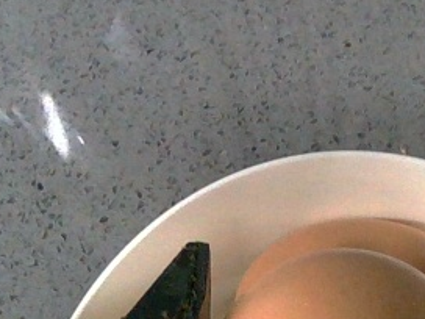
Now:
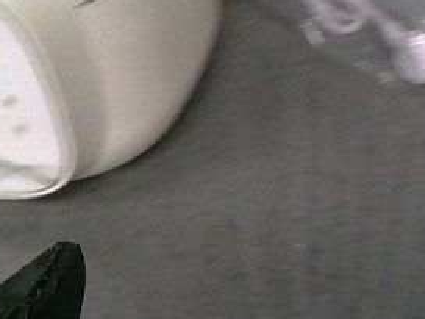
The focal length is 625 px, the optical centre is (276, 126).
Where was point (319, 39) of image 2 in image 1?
out of view
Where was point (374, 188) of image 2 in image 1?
out of view
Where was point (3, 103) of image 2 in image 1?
out of view
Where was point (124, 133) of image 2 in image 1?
out of view
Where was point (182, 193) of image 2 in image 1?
out of view
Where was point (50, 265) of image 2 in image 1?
on the gripper
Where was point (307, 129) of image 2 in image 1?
out of view
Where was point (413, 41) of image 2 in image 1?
out of view
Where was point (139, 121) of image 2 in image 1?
out of view
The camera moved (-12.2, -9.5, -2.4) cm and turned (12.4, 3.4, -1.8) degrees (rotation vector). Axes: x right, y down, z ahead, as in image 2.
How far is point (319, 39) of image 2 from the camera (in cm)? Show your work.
In image 1: out of view, so can't triangulate
Depth by eye ≈ 45.8 cm
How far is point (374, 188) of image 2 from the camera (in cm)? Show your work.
In image 1: out of view, so can't triangulate
Depth by eye ≈ 35.1 cm
